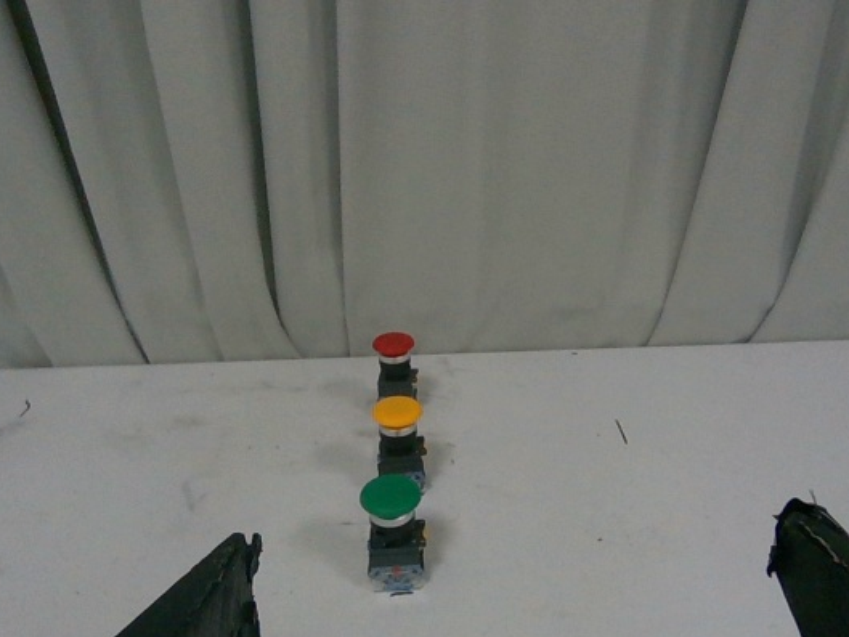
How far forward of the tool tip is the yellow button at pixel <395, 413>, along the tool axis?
~33.1 centimetres.
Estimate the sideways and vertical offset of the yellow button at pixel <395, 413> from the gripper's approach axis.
Left 4.1 centimetres and down 18.3 centimetres.
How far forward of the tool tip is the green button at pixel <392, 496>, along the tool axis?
~23.6 centimetres.
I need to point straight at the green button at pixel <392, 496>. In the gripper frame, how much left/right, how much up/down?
Left 3.7 centimetres and down 18.5 centimetres.
